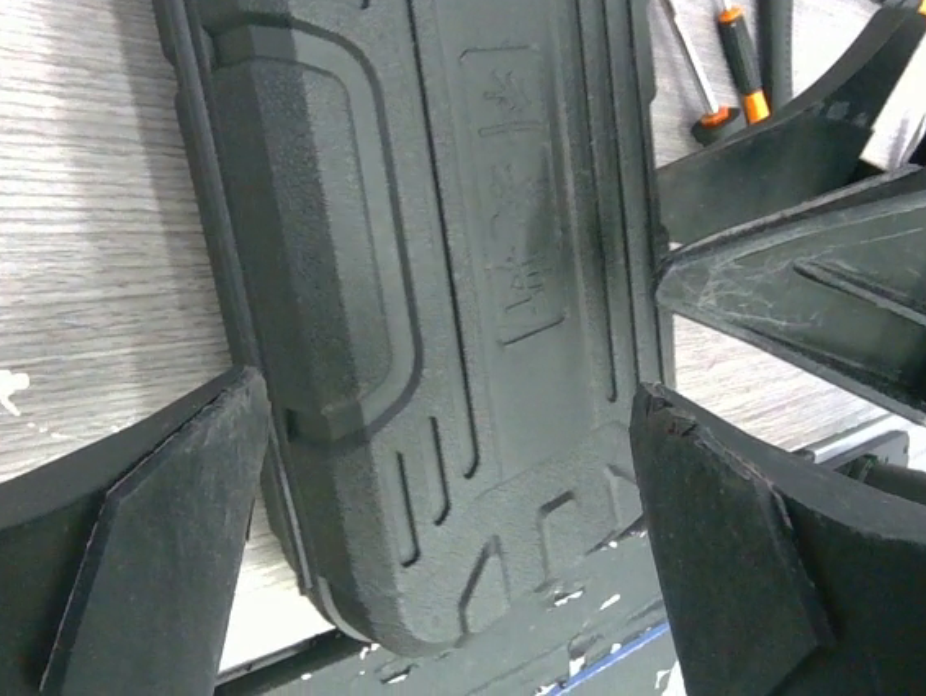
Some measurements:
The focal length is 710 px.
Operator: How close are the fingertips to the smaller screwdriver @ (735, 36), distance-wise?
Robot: approximately 30.5 centimeters
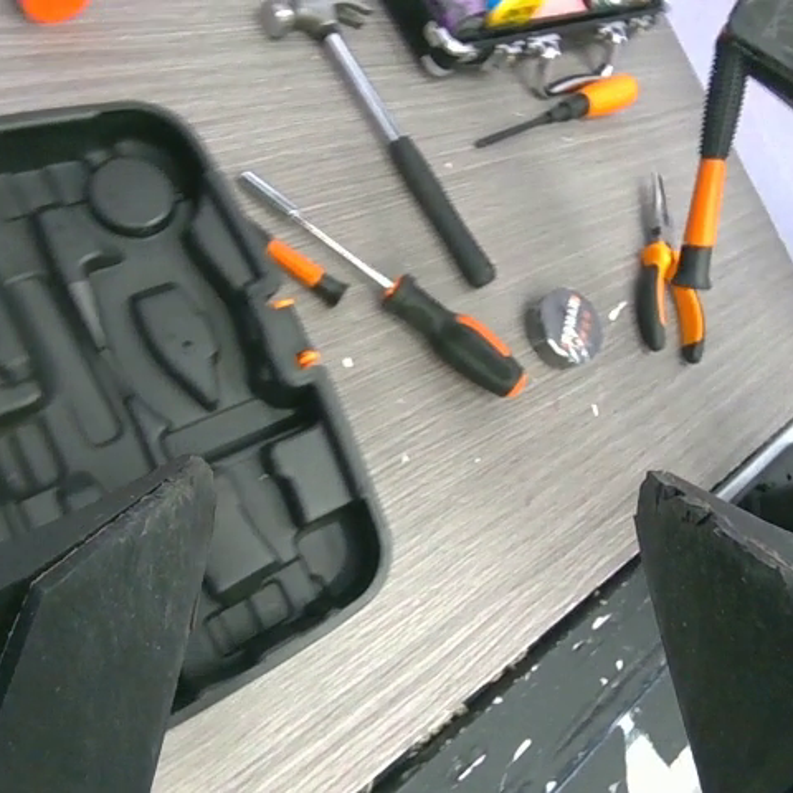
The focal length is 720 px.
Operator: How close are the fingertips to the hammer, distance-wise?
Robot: approximately 34.8 centimeters
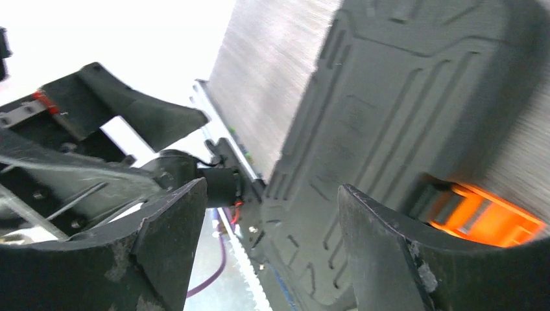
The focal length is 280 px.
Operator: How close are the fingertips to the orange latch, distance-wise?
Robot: approximately 15.1 centimeters
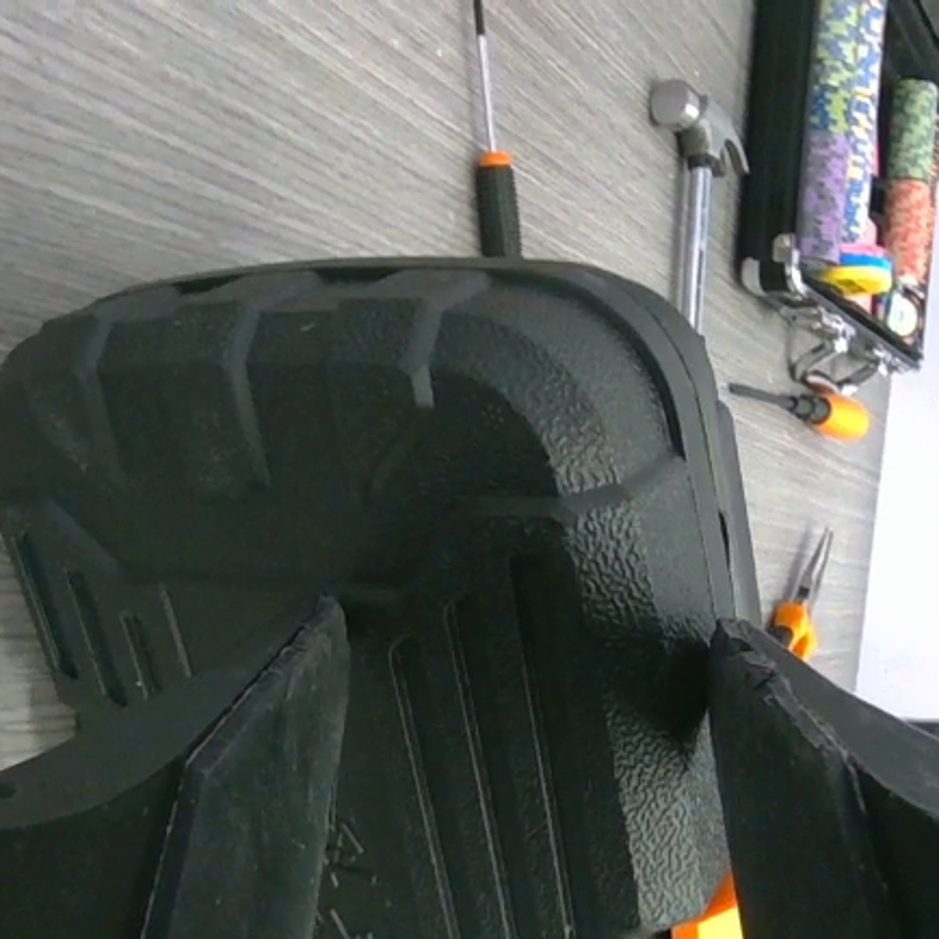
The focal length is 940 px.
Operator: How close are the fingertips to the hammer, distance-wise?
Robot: approximately 32.7 centimeters
